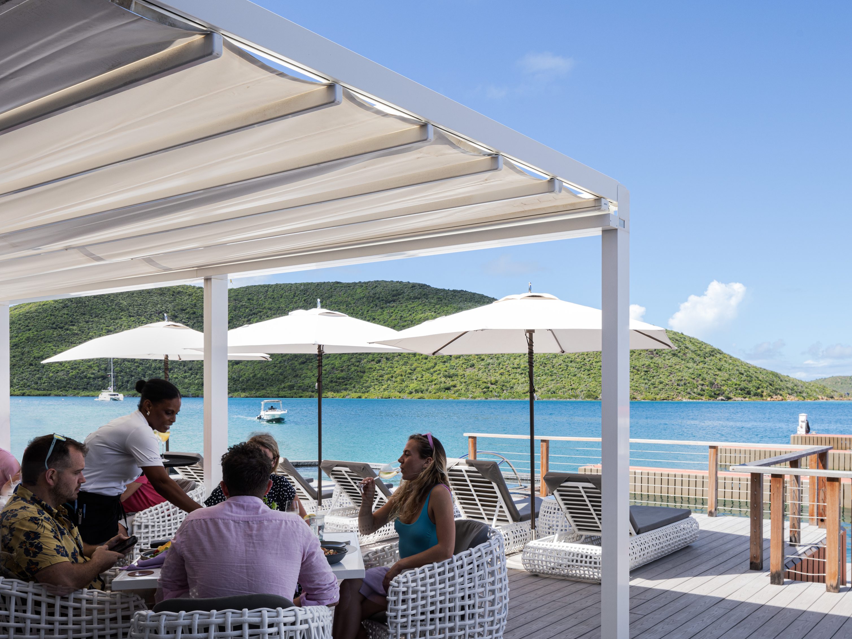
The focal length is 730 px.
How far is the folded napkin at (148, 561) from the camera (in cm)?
291.0
